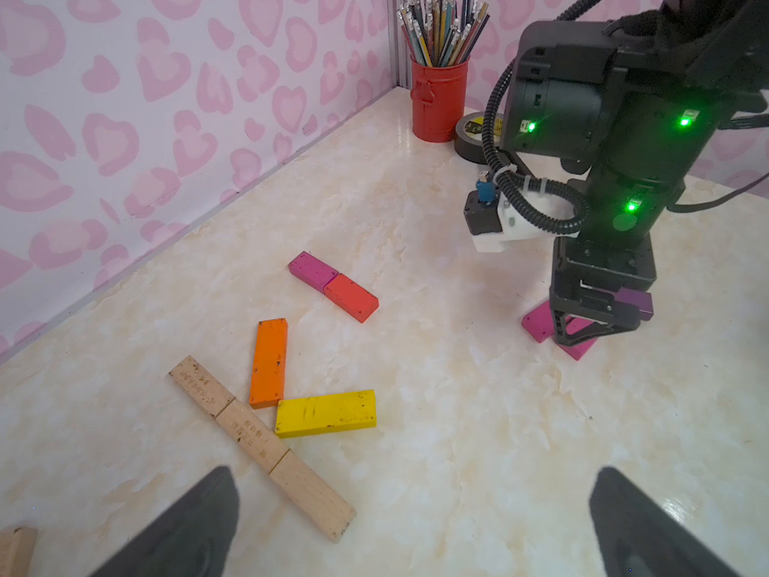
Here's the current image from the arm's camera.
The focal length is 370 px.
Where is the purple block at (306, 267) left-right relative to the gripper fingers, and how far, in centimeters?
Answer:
left: 13.1 centimeters
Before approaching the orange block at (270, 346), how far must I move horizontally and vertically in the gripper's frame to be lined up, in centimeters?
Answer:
left: 14.9 centimeters, down: 14.5 centimeters
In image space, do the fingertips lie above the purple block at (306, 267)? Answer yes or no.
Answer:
no
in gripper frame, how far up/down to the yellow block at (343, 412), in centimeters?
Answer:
down: 16.8 centimeters
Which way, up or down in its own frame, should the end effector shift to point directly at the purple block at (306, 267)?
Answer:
down
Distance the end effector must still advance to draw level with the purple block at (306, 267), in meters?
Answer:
0.345 meters
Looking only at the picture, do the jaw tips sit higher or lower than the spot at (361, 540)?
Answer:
higher
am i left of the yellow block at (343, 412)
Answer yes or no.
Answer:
no
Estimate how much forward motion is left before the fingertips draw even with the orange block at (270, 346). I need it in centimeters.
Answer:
24.9 centimeters
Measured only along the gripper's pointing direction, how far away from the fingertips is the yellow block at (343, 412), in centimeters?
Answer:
18.7 centimeters
